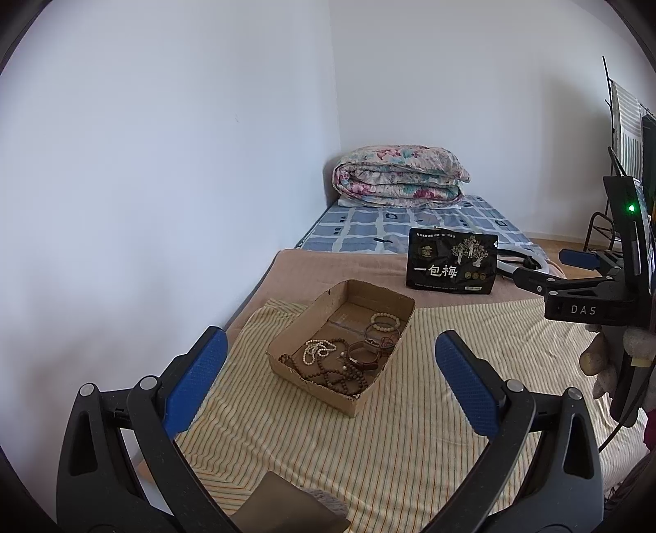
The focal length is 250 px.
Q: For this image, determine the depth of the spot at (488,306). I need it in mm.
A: 504 millimetres or so.
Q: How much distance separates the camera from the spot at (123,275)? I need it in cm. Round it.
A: 27 centimetres.
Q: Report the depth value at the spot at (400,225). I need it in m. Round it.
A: About 1.04 metres.
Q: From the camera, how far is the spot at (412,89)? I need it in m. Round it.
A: Looks like 1.37 metres.
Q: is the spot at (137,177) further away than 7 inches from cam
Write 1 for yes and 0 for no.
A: 1
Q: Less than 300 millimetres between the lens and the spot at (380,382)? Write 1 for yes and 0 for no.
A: 0
